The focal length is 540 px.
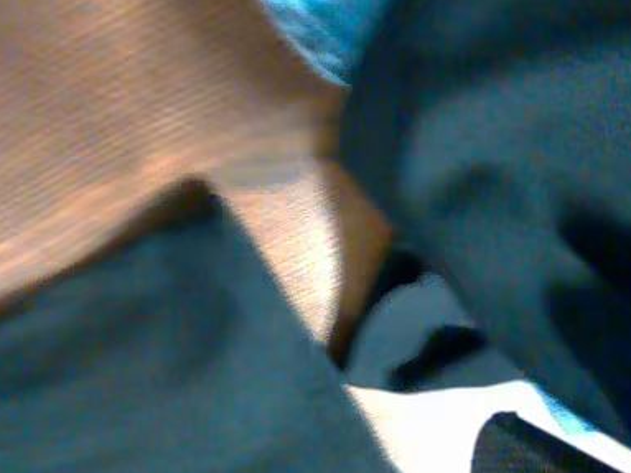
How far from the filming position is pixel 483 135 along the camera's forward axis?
0.101m

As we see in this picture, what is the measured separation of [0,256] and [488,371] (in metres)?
0.173

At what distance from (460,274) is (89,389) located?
133 mm

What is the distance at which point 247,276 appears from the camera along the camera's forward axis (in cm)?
17.7

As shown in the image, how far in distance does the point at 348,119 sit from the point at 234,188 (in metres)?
0.059

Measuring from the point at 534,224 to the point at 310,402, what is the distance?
119 millimetres

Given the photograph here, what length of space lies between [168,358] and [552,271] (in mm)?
121

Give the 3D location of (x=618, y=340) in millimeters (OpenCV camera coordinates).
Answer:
(58, 20, 113)

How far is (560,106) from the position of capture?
0.098m

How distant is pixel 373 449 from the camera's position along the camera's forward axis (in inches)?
8.48

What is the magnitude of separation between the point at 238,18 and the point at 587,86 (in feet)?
0.304

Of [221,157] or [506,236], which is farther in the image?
[221,157]

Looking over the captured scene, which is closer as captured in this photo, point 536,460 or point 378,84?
point 536,460

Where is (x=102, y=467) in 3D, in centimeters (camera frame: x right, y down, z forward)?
(-7.8, 8.5, 18.6)

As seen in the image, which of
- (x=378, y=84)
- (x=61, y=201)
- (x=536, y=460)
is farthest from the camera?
(x=61, y=201)

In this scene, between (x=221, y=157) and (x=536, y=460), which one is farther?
(x=221, y=157)

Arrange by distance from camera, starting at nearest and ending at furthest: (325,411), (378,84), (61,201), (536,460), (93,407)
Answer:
(536,460)
(378,84)
(61,201)
(93,407)
(325,411)

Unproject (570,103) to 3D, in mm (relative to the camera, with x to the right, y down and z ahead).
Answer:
(42, -22, 97)

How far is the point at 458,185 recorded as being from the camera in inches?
4.16

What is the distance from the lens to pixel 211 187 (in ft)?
0.542

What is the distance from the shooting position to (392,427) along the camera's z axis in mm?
216

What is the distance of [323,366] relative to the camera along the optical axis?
0.645ft

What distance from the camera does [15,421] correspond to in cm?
17.6
